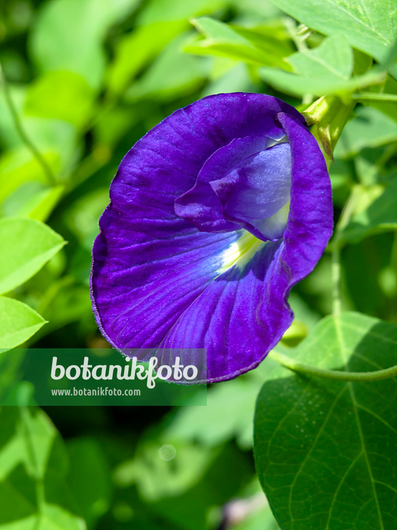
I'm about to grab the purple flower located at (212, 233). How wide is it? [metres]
Around 0.035 m, I'd say.
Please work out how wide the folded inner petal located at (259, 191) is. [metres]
I'd say 0.013 m.
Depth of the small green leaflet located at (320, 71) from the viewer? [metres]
Close to 0.122 m.
